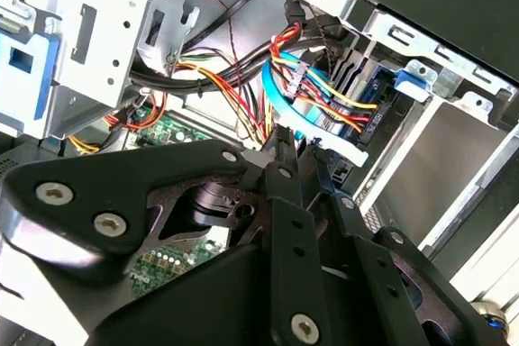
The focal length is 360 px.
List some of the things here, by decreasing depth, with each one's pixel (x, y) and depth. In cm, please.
green circuit board: [153, 268], 41.9 cm
black cable: [113, 136], 34.4 cm
multicolored wire bundle: [114, 124], 31.1 cm
black cable: [251, 65], 27.8 cm
multicolored wire bundle: [242, 110], 27.5 cm
multicolored wire bundle: [314, 91], 18.2 cm
blue plastic latch: [407, 84], 18.1 cm

